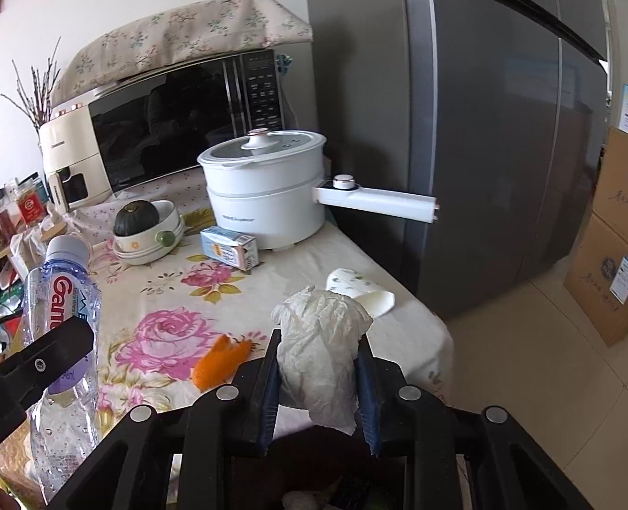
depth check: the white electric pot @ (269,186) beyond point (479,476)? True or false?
true

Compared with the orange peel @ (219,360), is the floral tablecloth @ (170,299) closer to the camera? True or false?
false

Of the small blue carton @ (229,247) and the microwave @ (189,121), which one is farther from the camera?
It's the microwave.

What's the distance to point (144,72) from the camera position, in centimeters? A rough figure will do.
It's roughly 46 cm from the lens.

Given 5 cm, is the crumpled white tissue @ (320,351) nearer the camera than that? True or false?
false

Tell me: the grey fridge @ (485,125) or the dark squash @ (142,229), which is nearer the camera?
The grey fridge, it seems.

